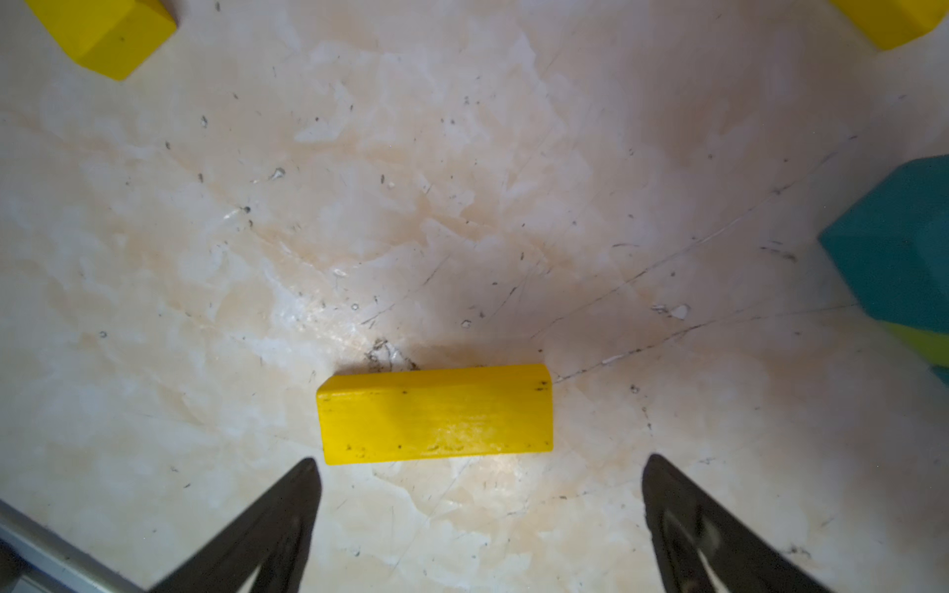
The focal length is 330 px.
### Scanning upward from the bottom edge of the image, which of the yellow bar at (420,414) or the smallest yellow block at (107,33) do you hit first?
The yellow bar

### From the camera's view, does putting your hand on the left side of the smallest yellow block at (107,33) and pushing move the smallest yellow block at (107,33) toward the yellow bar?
Yes

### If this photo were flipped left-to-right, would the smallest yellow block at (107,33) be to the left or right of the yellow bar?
Right

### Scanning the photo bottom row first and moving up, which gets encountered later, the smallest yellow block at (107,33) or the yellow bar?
The smallest yellow block

